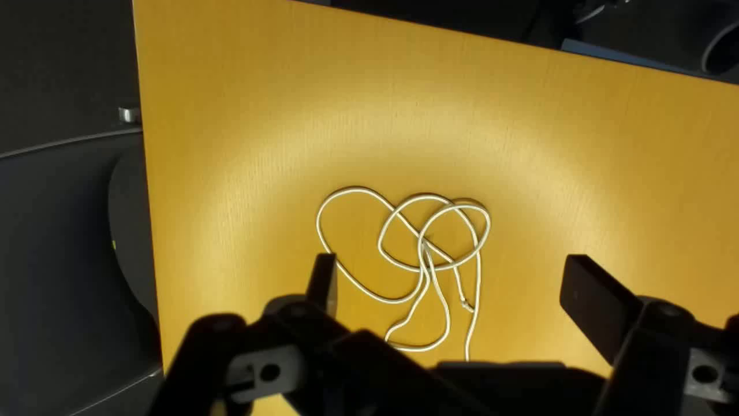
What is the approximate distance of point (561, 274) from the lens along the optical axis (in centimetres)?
64.1

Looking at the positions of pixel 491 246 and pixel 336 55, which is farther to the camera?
pixel 491 246

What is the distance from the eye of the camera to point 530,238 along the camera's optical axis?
24.35 inches

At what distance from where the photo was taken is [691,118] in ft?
1.702

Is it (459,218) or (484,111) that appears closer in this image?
(484,111)

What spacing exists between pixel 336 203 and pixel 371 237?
77mm

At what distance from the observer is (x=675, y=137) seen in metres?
0.532

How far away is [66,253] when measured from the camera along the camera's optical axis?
70.5cm

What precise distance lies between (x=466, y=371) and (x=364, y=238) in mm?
557

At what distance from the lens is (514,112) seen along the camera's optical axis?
0.537 m

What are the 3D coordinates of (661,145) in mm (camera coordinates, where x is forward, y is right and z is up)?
(537, 368, 83)

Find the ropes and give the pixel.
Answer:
(423,254)

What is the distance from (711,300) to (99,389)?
1004 millimetres

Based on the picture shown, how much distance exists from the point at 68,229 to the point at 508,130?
70.2 centimetres

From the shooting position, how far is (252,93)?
0.562 m

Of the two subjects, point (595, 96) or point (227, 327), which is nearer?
point (227, 327)

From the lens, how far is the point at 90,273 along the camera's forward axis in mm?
764

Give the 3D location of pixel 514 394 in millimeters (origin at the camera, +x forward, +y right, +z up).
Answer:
(87, 29, -38)
